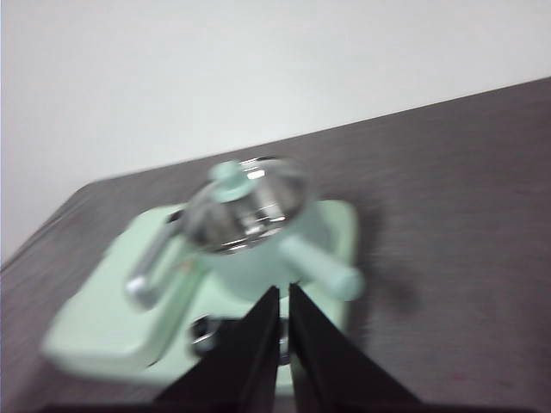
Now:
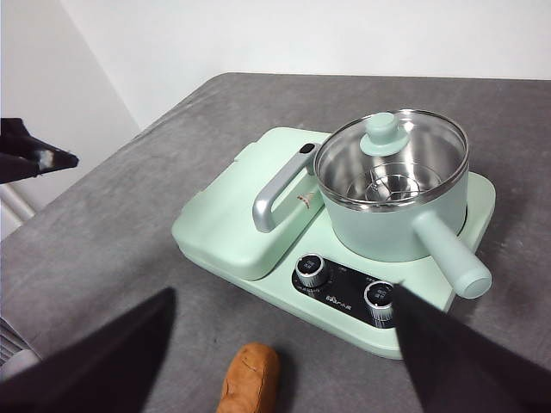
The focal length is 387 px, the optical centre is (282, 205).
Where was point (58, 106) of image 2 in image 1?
out of view
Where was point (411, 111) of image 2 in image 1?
[255, 159]
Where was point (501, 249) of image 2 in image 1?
[373, 258]
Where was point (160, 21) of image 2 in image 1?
[10, 147]
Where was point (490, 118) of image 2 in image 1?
[336, 158]
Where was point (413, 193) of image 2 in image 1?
[279, 225]
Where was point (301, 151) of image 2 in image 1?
[168, 221]
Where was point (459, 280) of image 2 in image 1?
[332, 285]
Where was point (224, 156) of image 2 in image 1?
[101, 258]
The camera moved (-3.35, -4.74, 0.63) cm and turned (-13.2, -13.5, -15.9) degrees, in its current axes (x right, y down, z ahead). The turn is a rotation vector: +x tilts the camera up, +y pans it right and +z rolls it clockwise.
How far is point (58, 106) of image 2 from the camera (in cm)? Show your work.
Same point in image 1: out of view, so can't triangulate
Depth by eye ≈ 134.6 cm
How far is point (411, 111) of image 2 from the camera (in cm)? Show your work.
Same point in image 1: (255, 159)
Lens distortion: small
Without the rotation = (255, 159) rotated by (13.2, 13.5, 15.9) degrees = (375, 71)
Disparity in y = 71 - 111 = -40 px
Pixels from centre = 71 - 205 = -134 px
Depth = (focal length · move down - pixels from centre · move ahead) / disparity = (387 · (-4.74) - (-134) · 0.63) / (-40) = (-1834.38 - (-84.42)) / (-40) = -1749.96 / (-40) = 43.7 cm
